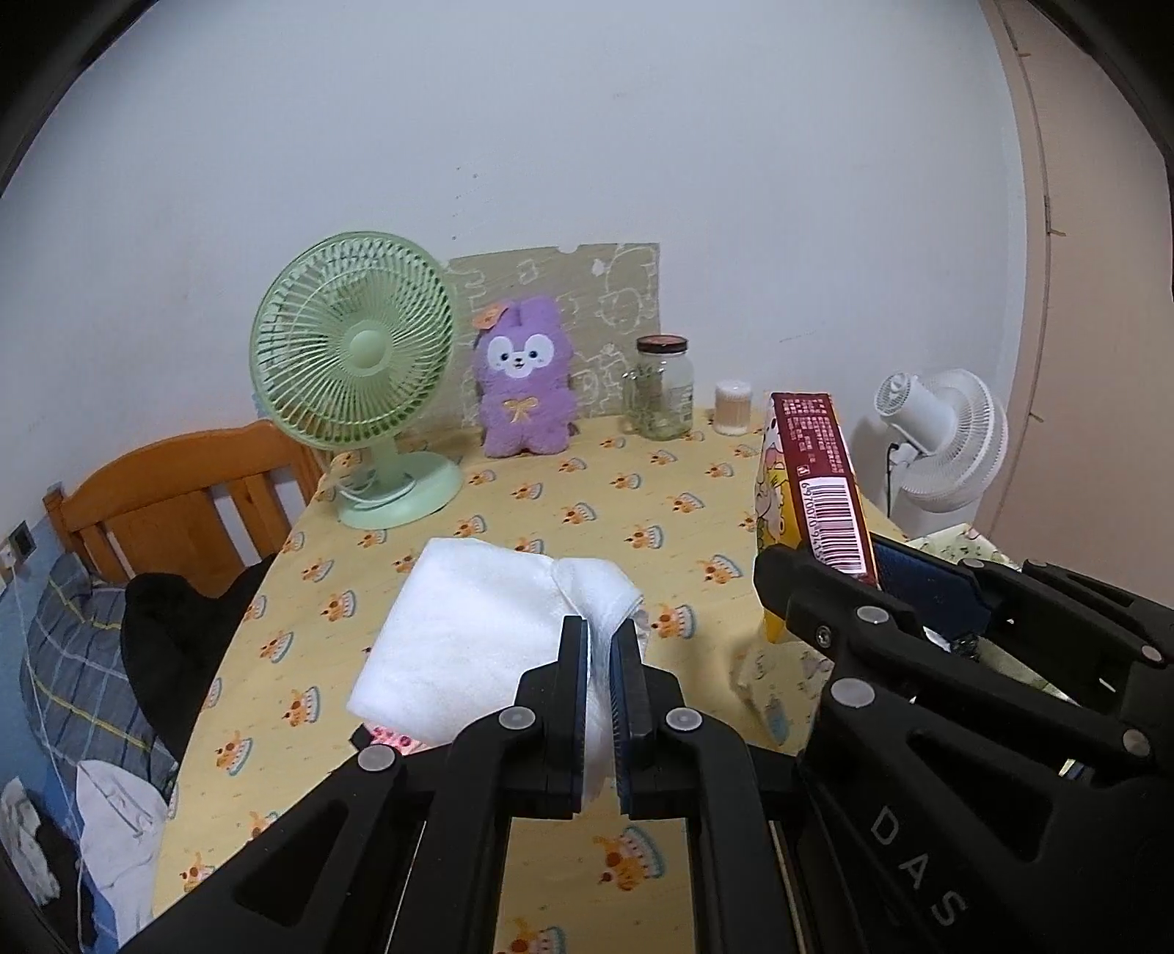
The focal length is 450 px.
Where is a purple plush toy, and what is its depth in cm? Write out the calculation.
Location: (523, 356)
Edges: (478, 380), (568, 374)
Apparent size = sqrt((568 - 478)^2 + (380 - 374)^2) = 90 px
Real size ≈ 12.4 cm
Distance = focal length * real size / apparent size = 450 * 12.4 / 90 = 62.0 cm
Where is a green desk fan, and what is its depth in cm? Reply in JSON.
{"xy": [352, 329], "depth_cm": 33.8}
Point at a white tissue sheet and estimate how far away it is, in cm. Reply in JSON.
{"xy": [475, 617], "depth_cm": 12.7}
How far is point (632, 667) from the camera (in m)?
0.096
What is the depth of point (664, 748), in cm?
7.4
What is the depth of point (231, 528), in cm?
66.9
